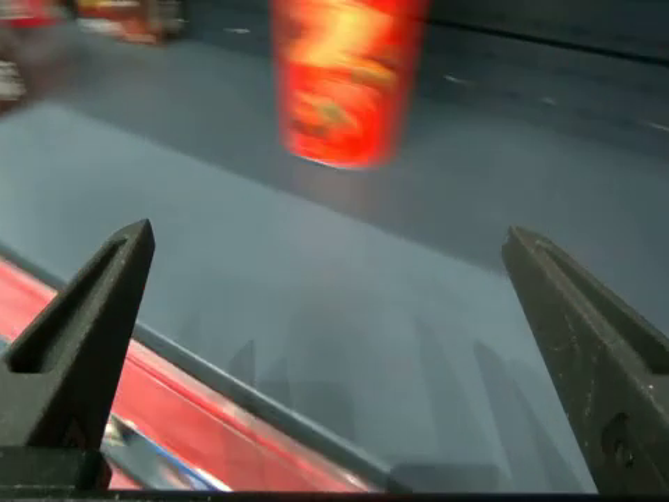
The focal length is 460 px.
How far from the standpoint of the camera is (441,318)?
0.245 m

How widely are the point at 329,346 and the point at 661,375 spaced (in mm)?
158

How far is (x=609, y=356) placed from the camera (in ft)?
0.279

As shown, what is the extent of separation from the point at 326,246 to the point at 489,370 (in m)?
0.111

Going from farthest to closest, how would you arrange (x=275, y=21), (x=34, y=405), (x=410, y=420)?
(x=275, y=21) → (x=410, y=420) → (x=34, y=405)

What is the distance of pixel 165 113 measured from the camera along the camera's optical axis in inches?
14.45

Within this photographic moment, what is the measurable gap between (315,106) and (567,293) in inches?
9.50

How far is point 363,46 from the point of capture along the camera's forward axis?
10.94 inches

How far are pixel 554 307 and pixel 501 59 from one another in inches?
13.22

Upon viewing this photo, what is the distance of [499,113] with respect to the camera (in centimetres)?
38.9

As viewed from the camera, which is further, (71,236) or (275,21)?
(275,21)

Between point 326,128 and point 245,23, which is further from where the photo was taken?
point 245,23

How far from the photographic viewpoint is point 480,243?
0.940ft

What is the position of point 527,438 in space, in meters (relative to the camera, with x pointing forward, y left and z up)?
(0.204, -0.083, -0.081)

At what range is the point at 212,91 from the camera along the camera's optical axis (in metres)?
0.396

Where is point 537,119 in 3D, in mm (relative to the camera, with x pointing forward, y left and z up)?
(385, -165, 108)

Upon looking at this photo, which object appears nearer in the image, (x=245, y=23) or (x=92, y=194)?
(x=92, y=194)

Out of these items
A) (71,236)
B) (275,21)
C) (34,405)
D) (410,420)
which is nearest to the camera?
(34,405)

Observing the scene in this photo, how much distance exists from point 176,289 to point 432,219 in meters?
0.164

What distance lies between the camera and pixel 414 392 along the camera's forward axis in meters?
0.215

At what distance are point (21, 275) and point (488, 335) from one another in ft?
0.858

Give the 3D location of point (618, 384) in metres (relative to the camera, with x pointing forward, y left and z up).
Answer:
(0.083, -0.049, -0.023)

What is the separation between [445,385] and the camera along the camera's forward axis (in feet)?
0.717
